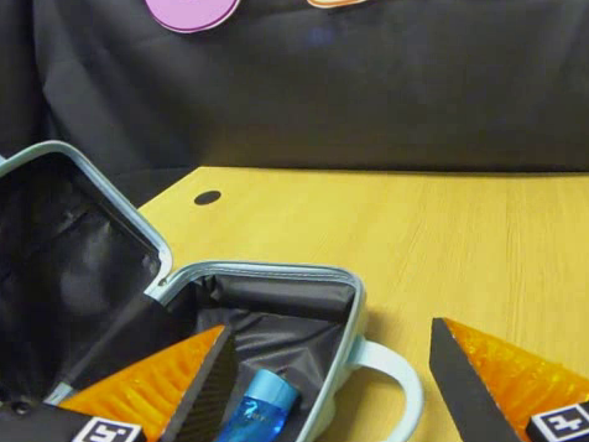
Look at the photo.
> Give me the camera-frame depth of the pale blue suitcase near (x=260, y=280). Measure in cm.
43.1
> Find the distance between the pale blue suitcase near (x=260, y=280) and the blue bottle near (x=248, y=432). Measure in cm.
19.2
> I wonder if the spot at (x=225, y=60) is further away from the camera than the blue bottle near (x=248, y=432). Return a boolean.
true
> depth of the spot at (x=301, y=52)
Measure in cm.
60.8
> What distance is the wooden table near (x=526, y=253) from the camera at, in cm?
44.1
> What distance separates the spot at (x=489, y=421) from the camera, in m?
0.084
